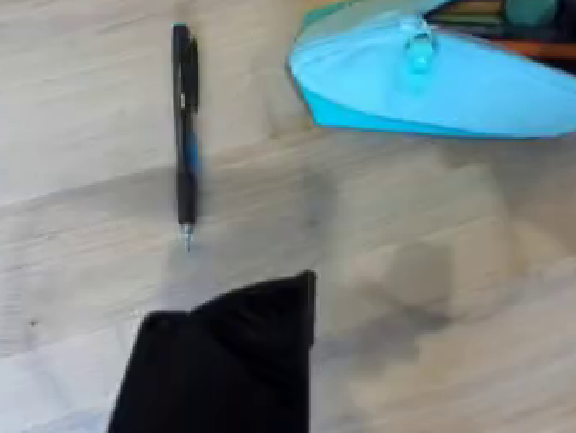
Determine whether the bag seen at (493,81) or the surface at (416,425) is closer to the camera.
the bag seen at (493,81)
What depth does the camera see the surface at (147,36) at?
approximately 41.2 centimetres
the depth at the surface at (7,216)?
approximately 39.8 centimetres
